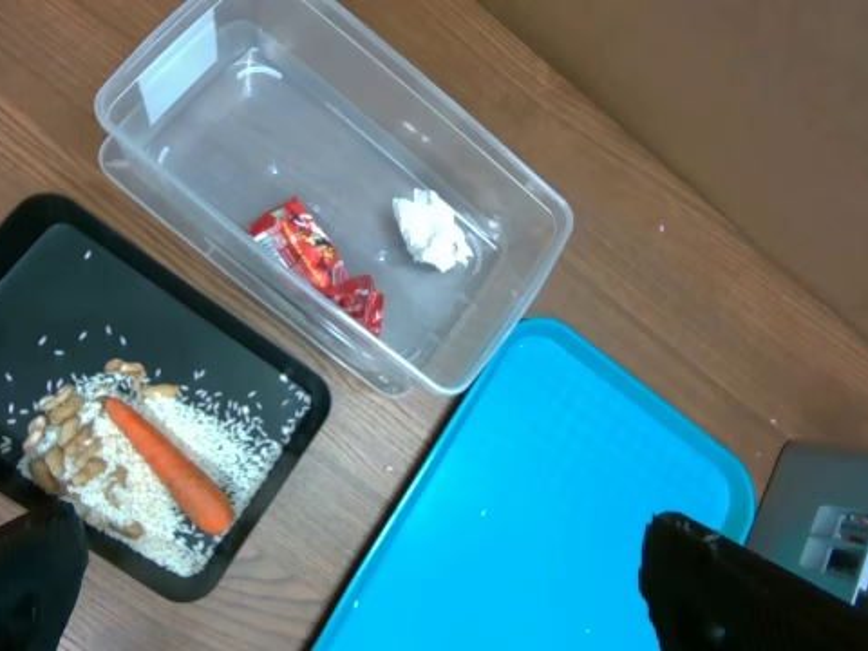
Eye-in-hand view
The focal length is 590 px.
Which way to the shallow black tray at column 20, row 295 from the tool tip, left or right?
left
From the fingertips, how far forward (along the gripper axis) is the shallow black tray in millimeters?
331
